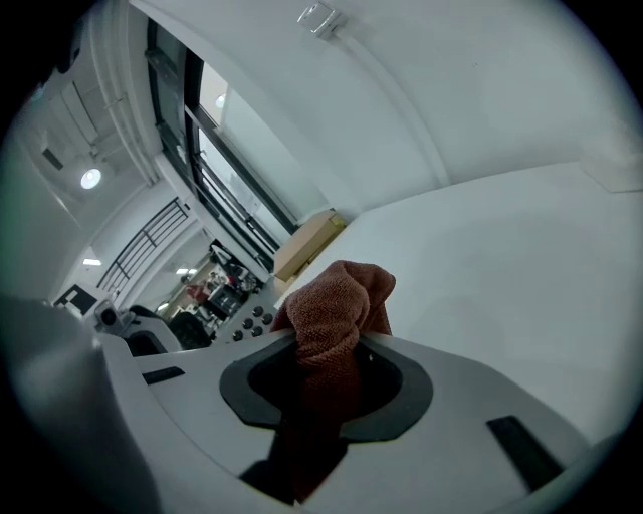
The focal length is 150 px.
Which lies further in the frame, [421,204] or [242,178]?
[242,178]

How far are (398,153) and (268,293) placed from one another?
10.292 feet

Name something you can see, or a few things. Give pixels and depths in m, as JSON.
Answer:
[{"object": "cloth", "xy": [334, 306], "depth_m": 0.081}]

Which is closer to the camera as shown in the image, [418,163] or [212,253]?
[418,163]

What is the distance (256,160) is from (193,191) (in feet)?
9.669

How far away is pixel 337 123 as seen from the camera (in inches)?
12.98

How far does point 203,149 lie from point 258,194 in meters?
1.243

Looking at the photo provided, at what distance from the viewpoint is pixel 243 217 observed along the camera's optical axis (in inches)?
74.28

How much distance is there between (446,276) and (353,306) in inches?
5.54

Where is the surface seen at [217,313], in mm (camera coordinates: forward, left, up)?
(2967, 2522, -1380)

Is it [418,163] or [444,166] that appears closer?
[444,166]

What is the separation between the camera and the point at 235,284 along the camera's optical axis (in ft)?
10.632

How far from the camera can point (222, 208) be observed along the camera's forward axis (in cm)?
246.5

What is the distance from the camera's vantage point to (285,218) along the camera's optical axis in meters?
1.393

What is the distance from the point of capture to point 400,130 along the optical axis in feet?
0.877

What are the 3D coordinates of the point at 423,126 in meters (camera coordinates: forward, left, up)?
(0.234, -0.210, 0.275)

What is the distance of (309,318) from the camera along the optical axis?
3.13 inches

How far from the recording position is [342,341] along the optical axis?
7.4cm
